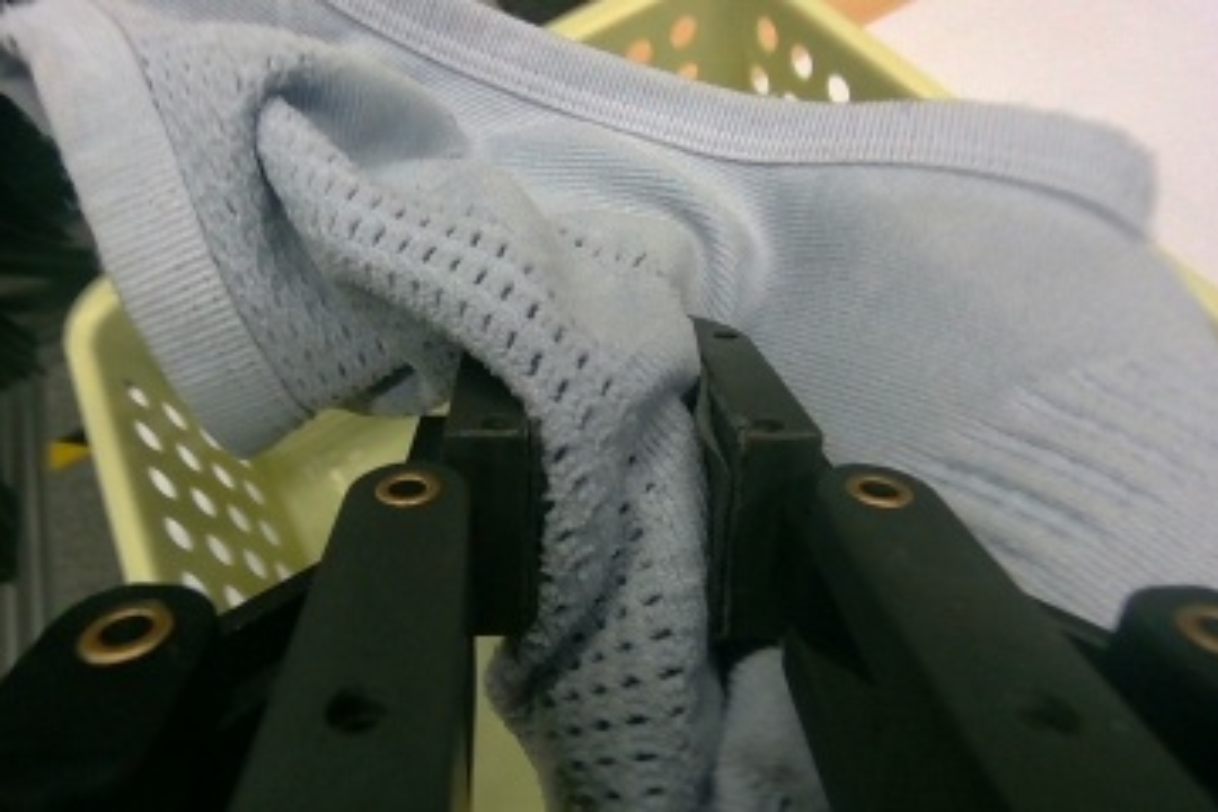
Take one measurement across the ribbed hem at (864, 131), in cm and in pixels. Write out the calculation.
Real span ≈ 13.7 cm
Endpoints: (394, 41), (1152, 187)
Span in the image = √((1152 - 394)² + (187 - 41)²) = 772 px
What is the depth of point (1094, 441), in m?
0.10
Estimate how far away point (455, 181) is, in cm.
11.0
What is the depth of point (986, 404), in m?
0.11
